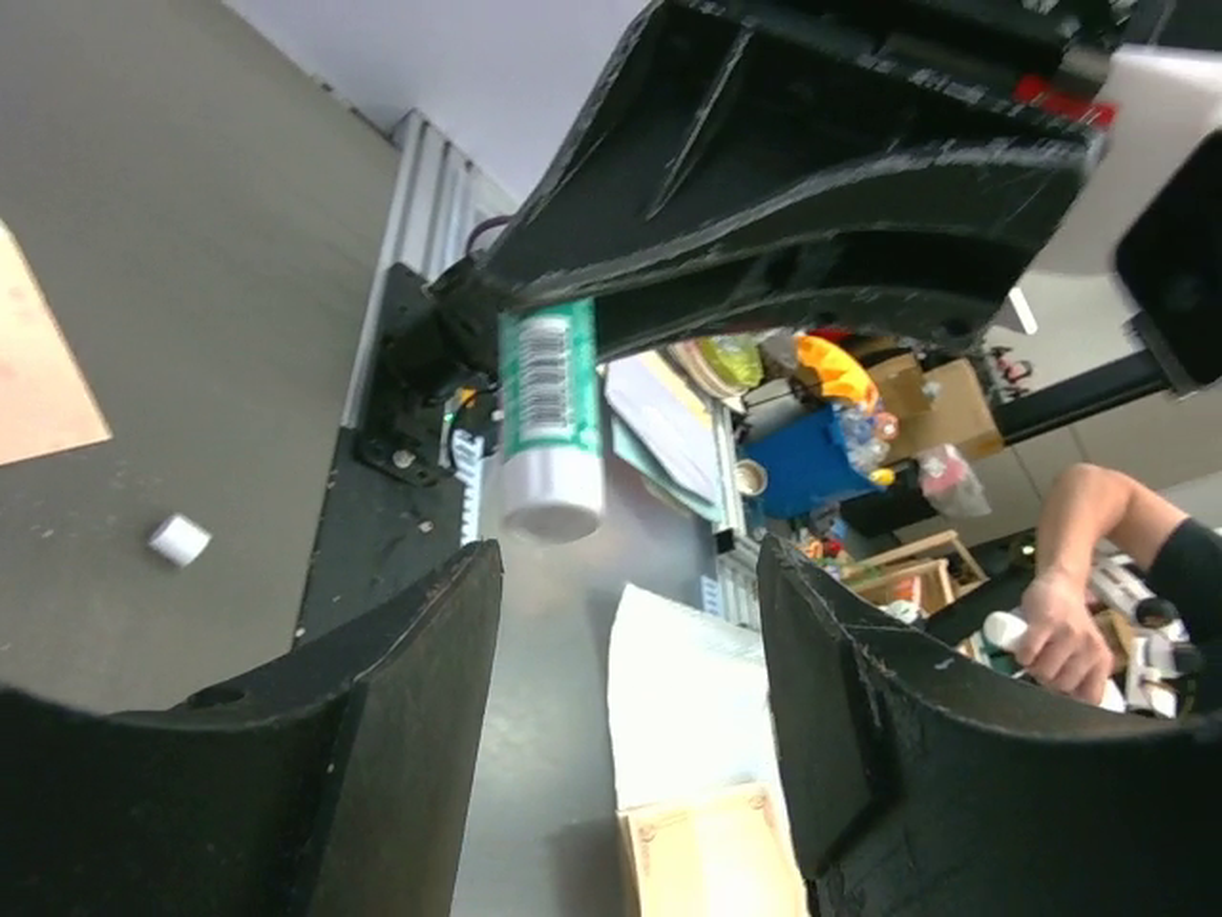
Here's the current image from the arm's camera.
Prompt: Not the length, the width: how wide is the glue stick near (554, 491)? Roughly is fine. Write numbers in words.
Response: Two centimetres.

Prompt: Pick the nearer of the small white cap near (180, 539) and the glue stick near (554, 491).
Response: The glue stick.

